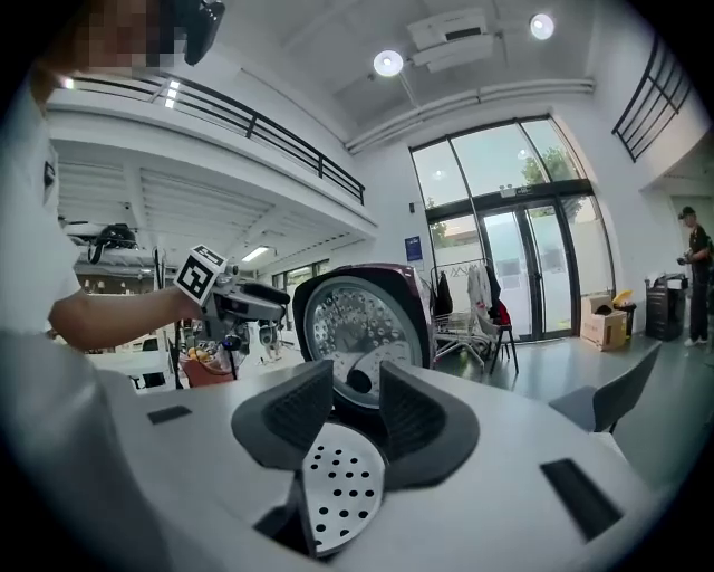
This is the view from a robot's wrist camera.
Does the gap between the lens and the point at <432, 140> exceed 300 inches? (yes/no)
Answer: no
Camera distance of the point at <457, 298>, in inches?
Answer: 108.8 inches
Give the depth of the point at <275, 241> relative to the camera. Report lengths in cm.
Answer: 378.4 centimetres
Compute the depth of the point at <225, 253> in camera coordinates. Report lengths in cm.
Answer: 377.2 centimetres
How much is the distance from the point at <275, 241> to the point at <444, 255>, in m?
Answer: 3.755 metres
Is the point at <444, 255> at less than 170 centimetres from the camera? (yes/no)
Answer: no
